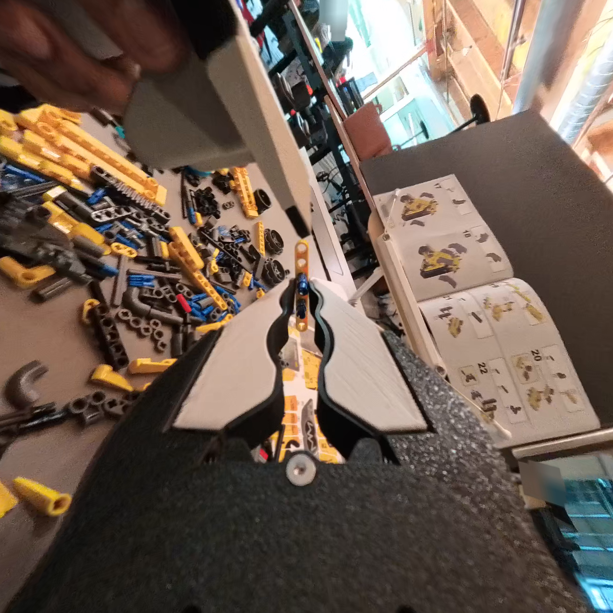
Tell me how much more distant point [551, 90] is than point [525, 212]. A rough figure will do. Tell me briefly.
The extra depth of point [551, 90] over point [525, 212] is 2.62 metres.
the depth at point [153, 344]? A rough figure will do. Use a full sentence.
Seen from the camera, point [153, 344] lies at a depth of 0.18 metres.
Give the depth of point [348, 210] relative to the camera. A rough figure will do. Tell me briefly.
The range from the camera to point [348, 210] is 2.39 metres.
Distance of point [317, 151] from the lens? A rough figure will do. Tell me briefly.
The scene depth at point [317, 151] is 2.35 metres.
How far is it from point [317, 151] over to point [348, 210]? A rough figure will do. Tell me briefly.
From point [317, 151] to point [348, 210] it is 0.61 metres.
